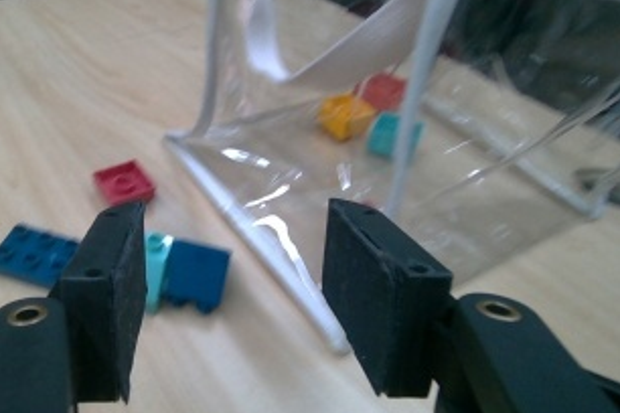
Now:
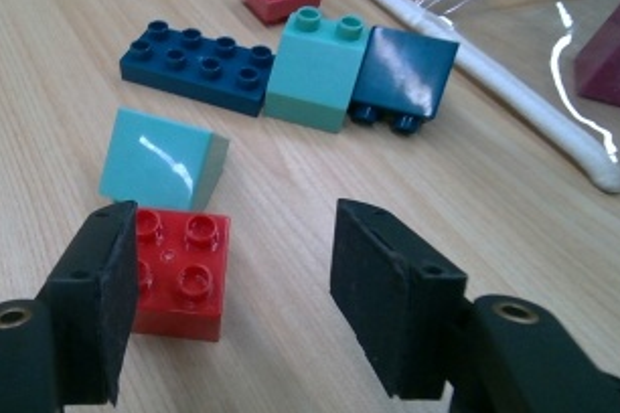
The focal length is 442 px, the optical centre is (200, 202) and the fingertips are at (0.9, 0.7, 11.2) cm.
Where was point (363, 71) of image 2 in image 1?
[168, 272]
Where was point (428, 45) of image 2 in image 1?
[211, 254]
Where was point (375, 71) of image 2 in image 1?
[176, 272]
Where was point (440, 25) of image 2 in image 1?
[244, 212]
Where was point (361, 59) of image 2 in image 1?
[165, 263]
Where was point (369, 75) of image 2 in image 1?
[172, 275]
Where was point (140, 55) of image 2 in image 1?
[3, 258]
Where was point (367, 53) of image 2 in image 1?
[169, 259]
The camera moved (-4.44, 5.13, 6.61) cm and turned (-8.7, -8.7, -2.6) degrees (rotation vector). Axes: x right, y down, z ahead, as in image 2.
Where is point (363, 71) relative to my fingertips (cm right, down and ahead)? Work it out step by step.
In image 1: (168, 272)
Lens distortion: small
With the camera's turn undone = (168, 272) rotated by (8.7, 8.7, 2.6) degrees = (234, 204)
Parallax in y = 204 - 71 = 133 px
Pixels from centre = 204 - 202 = 2 px
Depth = (focal length * move down - pixels from centre * move ahead) / parallax = (442 * 5.13 - 2 * 6.61) / 133 = (2267.46 - 13.22) / 133 = 2254.24 / 133 = 16.9 cm
Right of the camera = (x - centre x) * depth / focal length = (363 - 200) * 16.9 / 442 = 6.2 cm
Down from the camera = (y - centre y) * depth / focal length = (71 - 202) * 16.9 / 442 = -5.0 cm
Offset = (right, down, depth) - fingertips = (6.2, -5.0, 16.9) - (0.9, 0.7, 11.2) = (5.3, -5.7, 5.7) cm
Between the fingers? no
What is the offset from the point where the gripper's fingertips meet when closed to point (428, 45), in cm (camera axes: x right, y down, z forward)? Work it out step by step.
In image 1: (211, 254)
Lens distortion: small
With the camera's turn undone = (211, 254) rotated by (8.7, 8.7, 2.6) degrees = (278, 189)
Parallax in x = 278 - 428 = -150 px
Pixels from centre = 278 - 200 = 78 px
Depth = (focal length * move right - pixels from centre * move ahead) / parallax = (442 * (-4.44) - 78 * 6.61) / (-150) = (-1962.48 - 515.58) / (-150) = -2478.06 / (-150) = 16.5 cm
Right of the camera = (x - centre x) * depth / focal length = (428 - 200) * 16.5 / 442 = 8.5 cm
Down from the camera = (y - centre y) * depth / focal length = (45 - 202) * 16.5 / 442 = -5.9 cm
Offset = (right, down, depth) - fingertips = (8.5, -5.9, 16.5) - (0.9, 0.7, 11.2) = (7.6, -6.6, 5.3) cm
Between the fingers? no
